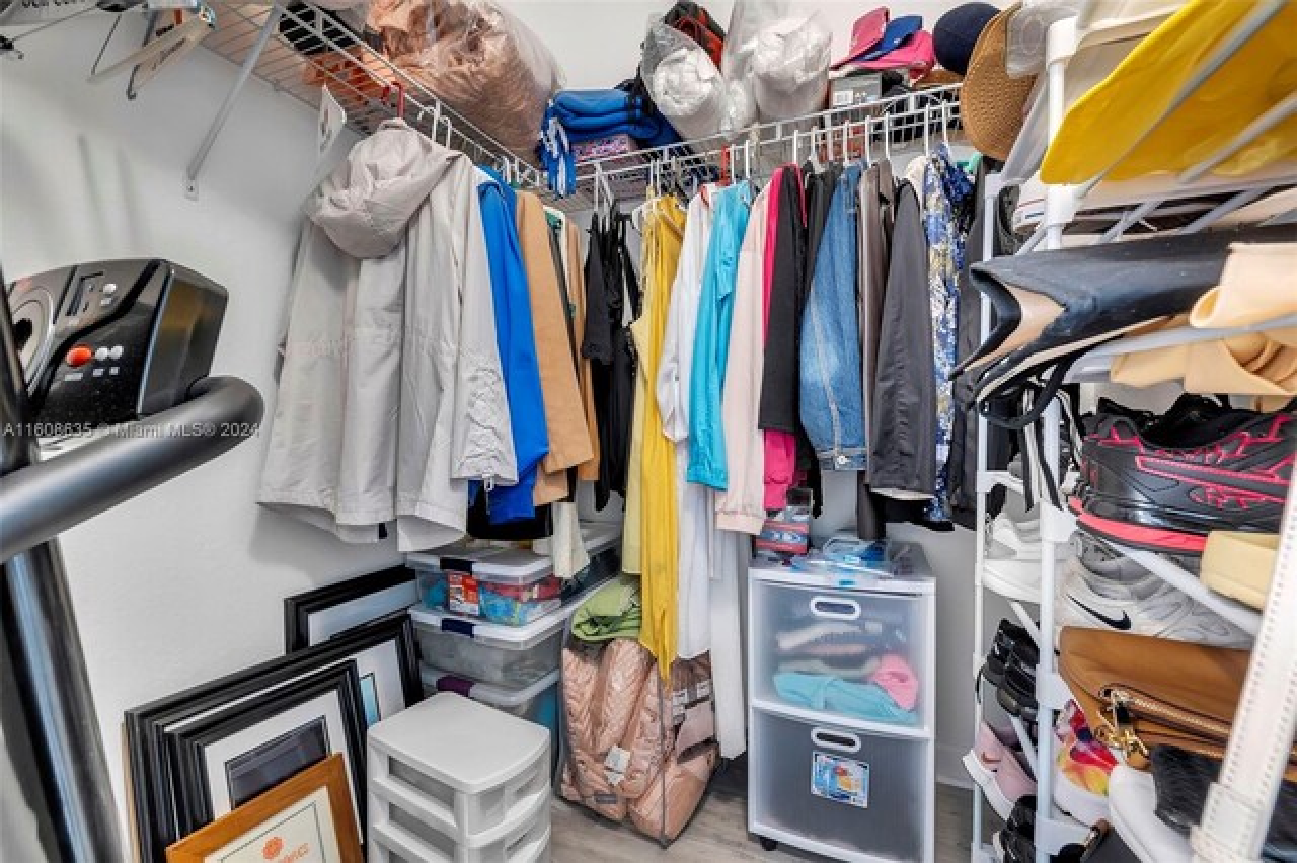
which farther the storage container at pixel (x=509, y=578) or the shoe at pixel (x=1186, y=477)	the storage container
distance from camera to the brown leather purse	0.70 m
the pink garment at pixel (x=779, y=440) span	0.72 m
